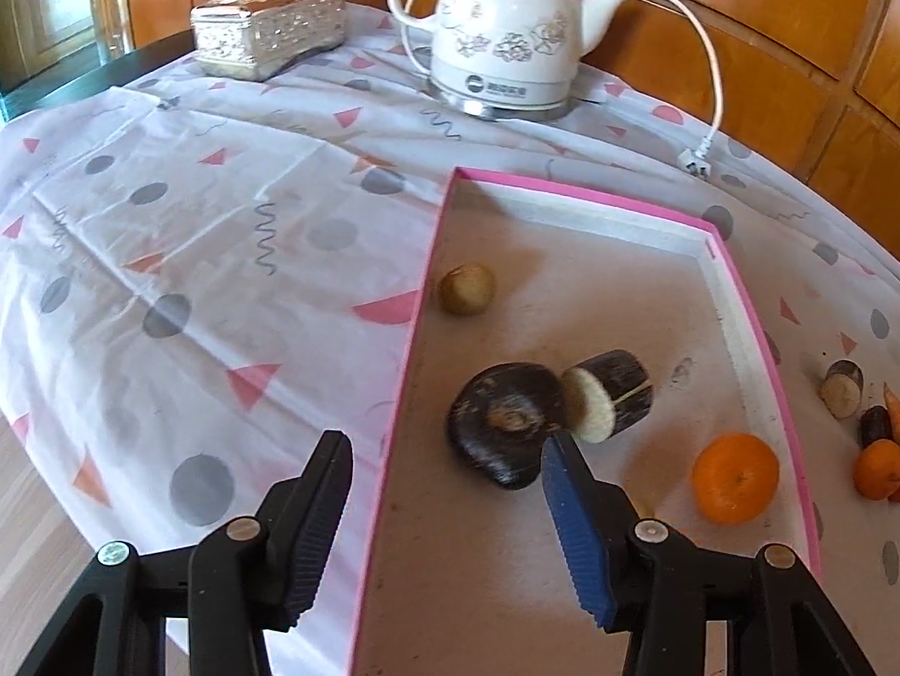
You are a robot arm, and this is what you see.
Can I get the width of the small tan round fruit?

2.9 centimetres

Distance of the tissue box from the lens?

39.8 centimetres

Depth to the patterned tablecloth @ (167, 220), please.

26.4 centimetres

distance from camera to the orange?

15.1 centimetres

